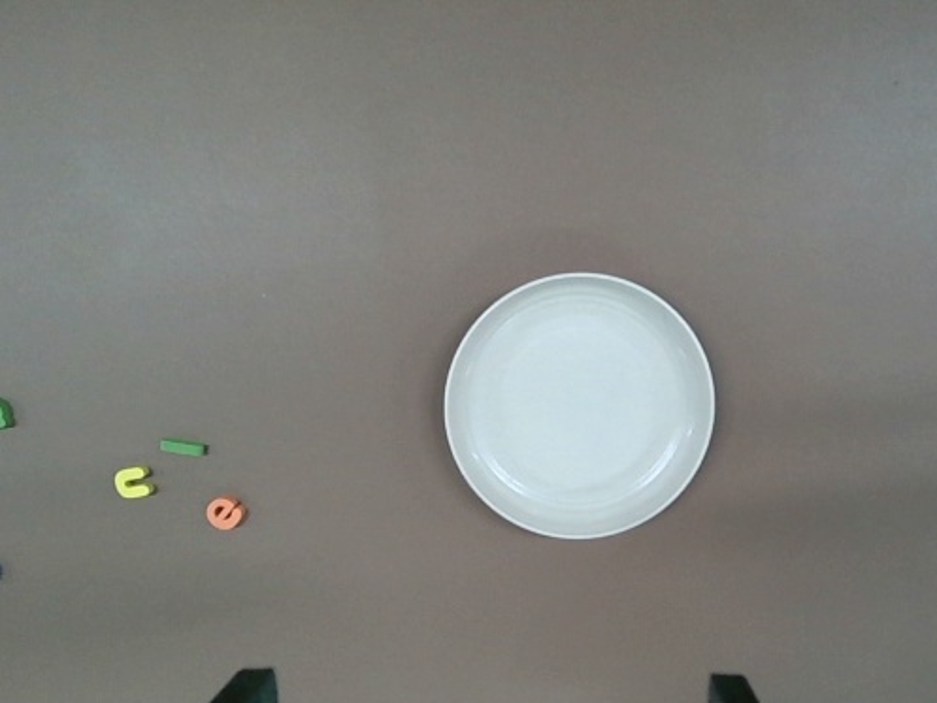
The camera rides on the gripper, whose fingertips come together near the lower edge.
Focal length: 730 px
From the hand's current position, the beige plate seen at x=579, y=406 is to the right.
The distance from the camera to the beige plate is 21.8 in.
